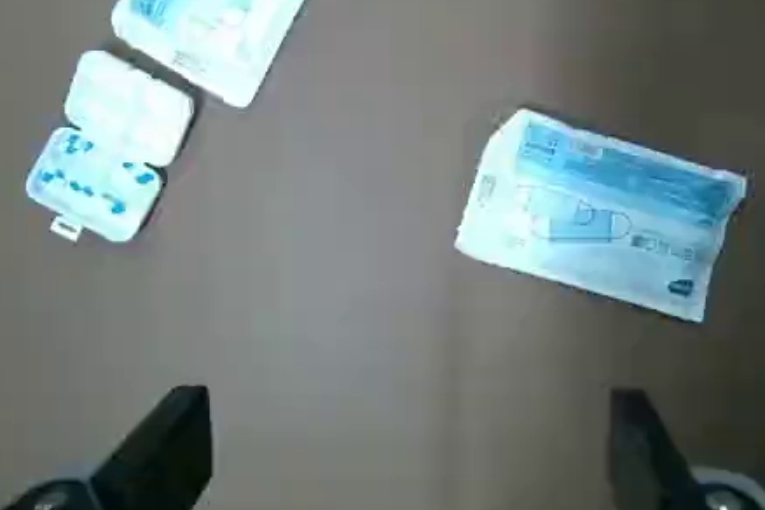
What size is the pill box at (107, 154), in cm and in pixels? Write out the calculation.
Real size ≈ 17.2 cm
Edge pixels: (71, 237), (143, 73)
Size in pixels = √((143 - 71)² + (237 - 73)²) = 179 px
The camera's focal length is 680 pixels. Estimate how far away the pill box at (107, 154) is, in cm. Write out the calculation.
Depth = focal length · real size / size in pixels = 680 · 17.2 / 179 = 65.3 cm
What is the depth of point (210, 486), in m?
0.681
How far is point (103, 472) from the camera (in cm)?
10.7
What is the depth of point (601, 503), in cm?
67.7
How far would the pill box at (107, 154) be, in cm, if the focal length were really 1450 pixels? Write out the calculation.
Depth = focal length · real size / size in pixels = 1450 · 17.2 / 179 = 139.3 cm
